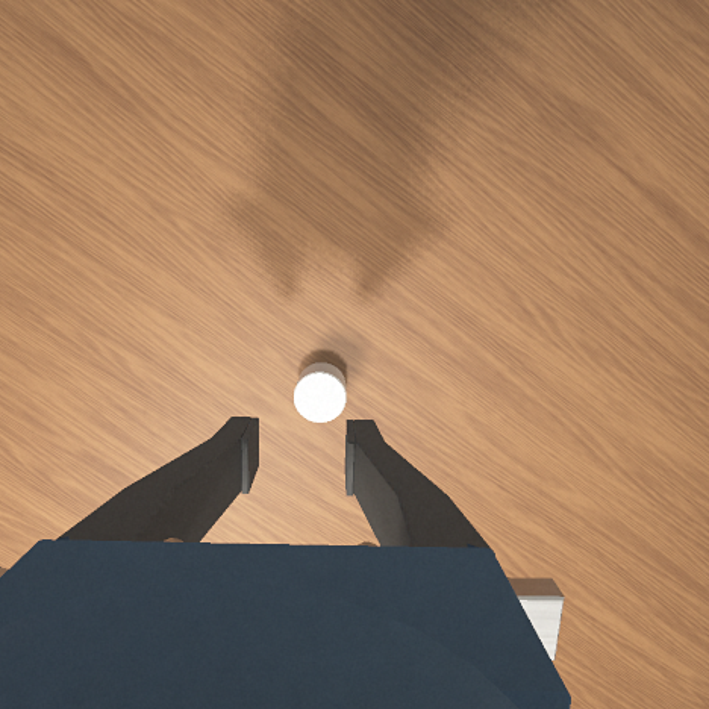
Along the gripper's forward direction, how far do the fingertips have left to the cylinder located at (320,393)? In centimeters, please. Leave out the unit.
10.9
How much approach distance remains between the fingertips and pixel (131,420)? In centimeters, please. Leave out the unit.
13.8
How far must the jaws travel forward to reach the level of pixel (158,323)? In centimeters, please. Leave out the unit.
13.7
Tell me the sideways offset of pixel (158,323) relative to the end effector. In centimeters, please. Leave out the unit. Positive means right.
-9.9
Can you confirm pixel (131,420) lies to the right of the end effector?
No.
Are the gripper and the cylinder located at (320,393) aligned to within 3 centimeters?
Yes.
